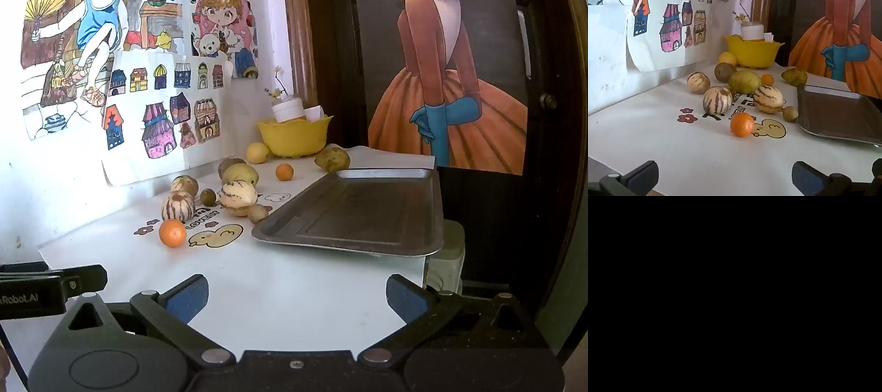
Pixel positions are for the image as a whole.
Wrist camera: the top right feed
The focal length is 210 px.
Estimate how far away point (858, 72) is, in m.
0.893
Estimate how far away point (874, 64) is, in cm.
84.6
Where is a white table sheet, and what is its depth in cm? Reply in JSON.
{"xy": [667, 142], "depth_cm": 25.8}
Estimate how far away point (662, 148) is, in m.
0.245
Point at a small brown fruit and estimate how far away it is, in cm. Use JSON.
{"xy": [790, 113], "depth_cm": 34.2}
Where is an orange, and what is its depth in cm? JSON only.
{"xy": [742, 124], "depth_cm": 27.7}
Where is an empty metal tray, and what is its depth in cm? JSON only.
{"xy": [842, 114], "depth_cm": 41.0}
